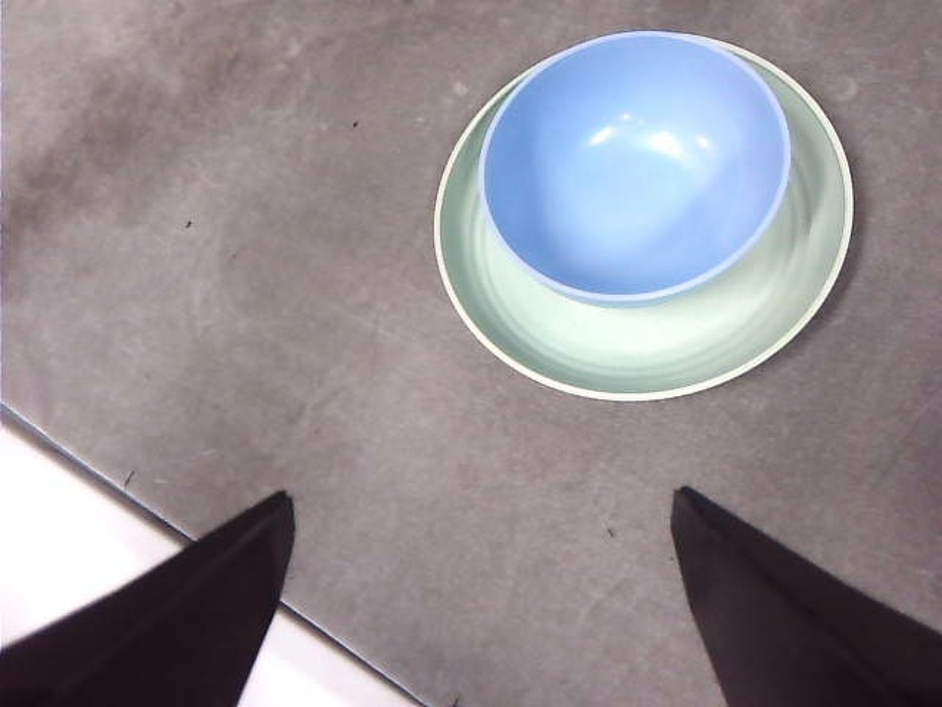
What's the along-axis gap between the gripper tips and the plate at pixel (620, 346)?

0.207 m

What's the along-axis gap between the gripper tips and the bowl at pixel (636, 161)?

0.274 m

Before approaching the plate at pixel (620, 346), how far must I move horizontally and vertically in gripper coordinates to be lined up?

0.069 m right, 0.046 m down

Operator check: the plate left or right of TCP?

right

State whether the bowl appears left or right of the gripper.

right

